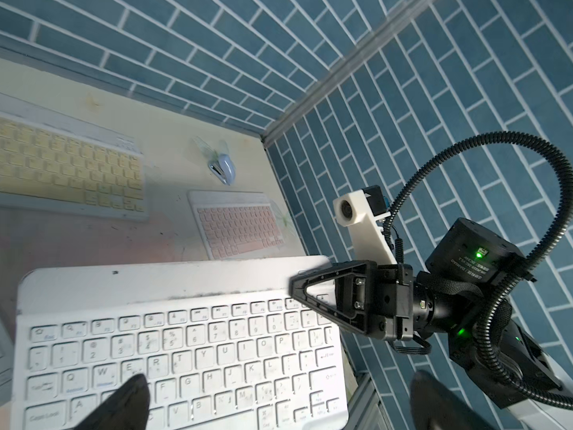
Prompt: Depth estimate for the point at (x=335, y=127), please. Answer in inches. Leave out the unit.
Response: 29.7

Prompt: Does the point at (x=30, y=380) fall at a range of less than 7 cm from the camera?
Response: no

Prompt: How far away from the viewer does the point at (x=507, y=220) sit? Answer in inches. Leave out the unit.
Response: 22.2

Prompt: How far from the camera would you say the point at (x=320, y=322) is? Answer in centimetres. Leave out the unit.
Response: 24.1

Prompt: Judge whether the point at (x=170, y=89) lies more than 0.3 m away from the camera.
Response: yes

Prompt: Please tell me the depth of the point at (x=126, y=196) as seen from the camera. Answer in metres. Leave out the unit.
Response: 0.405

